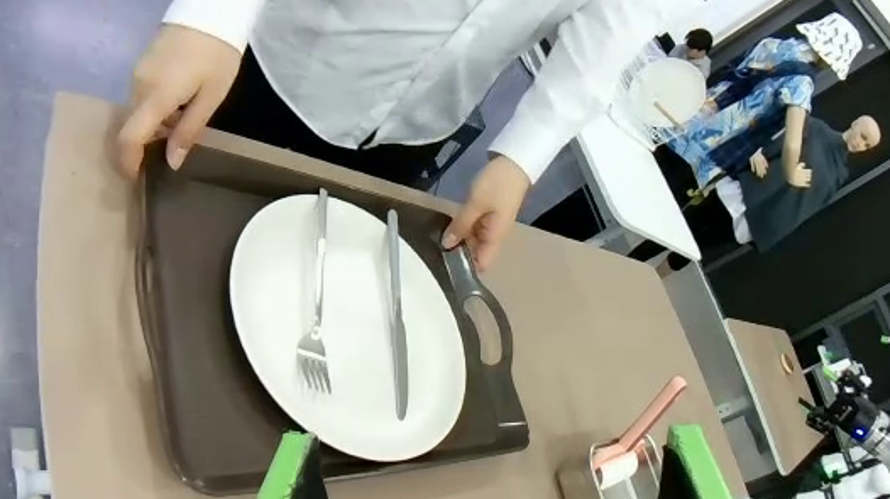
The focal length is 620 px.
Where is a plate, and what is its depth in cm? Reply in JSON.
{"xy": [273, 269], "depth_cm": 49.2}
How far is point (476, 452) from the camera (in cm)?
57.5
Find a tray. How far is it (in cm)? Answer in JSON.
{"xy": [224, 425], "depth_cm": 40.4}
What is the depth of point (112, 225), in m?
0.402
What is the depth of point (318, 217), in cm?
55.1
